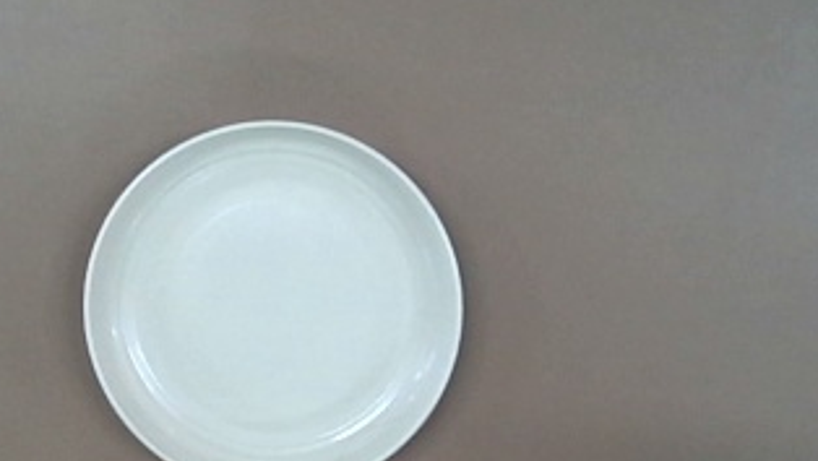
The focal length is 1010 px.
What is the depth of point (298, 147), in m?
0.524
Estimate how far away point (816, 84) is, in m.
0.526
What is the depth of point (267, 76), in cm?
53.2
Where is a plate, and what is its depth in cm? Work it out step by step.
Location: (272, 290)
Edges: (84, 308), (459, 308)
Size in pixels = 459 - 84 = 375 px
Physical size ≈ 19.8 cm
Distance from the camera = focal length * physical size / size in pixels = 1010 * 19.8 / 375 = 53.3 cm
